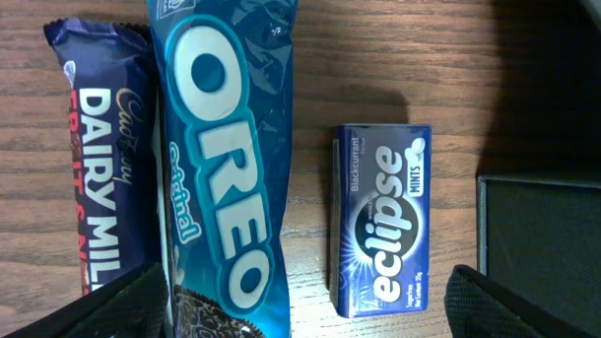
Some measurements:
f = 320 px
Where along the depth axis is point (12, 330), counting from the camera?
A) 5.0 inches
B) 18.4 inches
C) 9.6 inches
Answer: A
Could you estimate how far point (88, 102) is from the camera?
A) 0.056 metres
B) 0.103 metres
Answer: B
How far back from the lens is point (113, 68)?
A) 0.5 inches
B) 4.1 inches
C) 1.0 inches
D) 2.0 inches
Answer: B
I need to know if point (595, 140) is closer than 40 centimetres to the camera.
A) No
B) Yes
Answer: B
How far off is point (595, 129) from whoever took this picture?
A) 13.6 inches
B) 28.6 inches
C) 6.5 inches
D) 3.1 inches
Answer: C
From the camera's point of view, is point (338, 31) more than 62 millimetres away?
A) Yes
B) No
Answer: A
